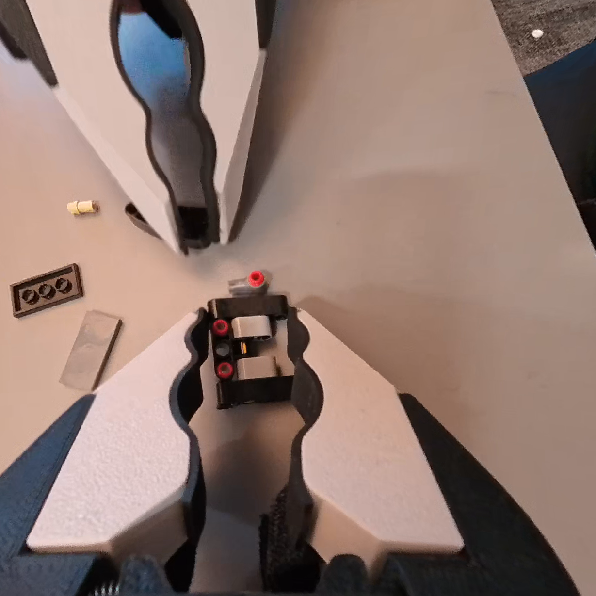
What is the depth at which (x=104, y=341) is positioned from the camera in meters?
0.152

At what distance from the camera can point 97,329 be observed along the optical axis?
0.504 feet

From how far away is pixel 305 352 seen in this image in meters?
0.108

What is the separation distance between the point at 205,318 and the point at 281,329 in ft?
0.119

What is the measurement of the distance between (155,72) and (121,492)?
0.210 m

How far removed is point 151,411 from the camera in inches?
3.20

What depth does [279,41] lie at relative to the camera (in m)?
0.211

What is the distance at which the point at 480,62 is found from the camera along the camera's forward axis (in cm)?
19.9

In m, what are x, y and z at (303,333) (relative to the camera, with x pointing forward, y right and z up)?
(0.119, 0.001, -0.012)

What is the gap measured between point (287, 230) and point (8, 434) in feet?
0.473

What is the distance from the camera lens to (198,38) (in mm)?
129

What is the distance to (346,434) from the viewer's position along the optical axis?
0.266 feet

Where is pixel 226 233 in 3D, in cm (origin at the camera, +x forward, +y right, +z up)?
(15.6, -2.9, 2.4)

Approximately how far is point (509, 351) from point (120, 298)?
0.154 meters

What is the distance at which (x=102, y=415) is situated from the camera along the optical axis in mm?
79

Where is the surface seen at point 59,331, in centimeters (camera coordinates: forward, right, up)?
(15.7, -10.4, -1.5)
